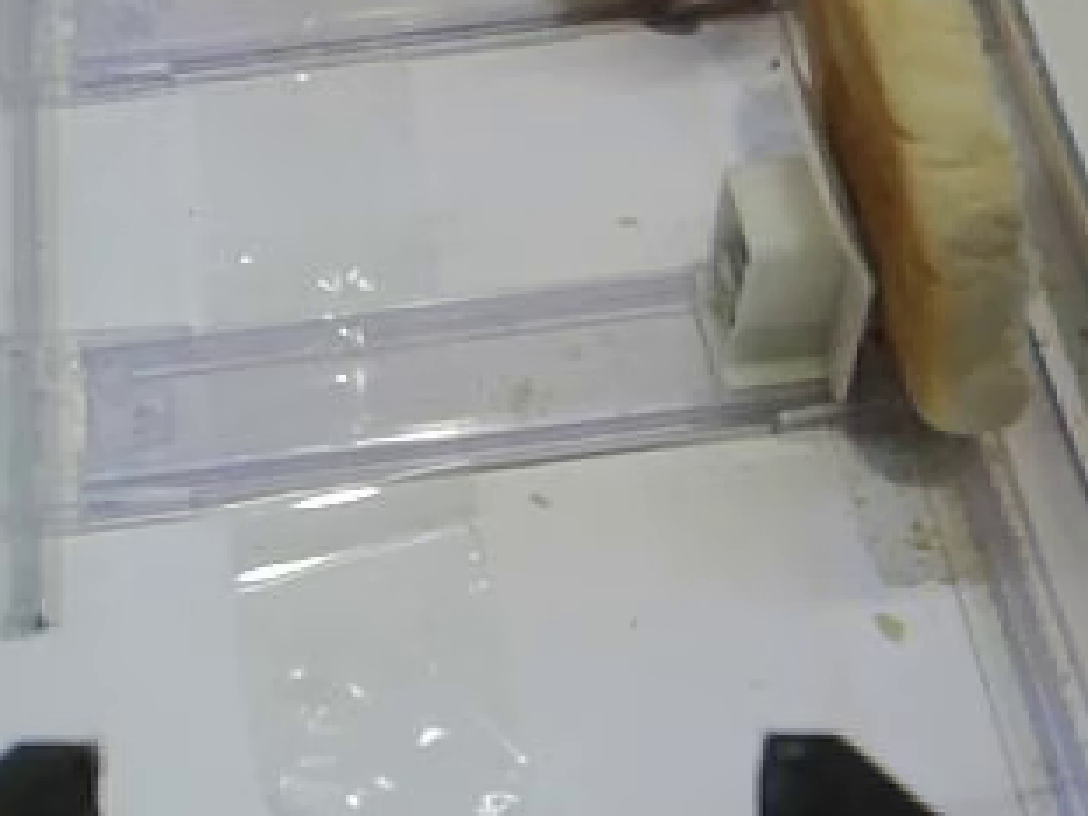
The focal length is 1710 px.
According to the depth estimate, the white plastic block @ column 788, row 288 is 29 cm from the camera.
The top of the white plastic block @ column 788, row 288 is 4 cm above the work surface.
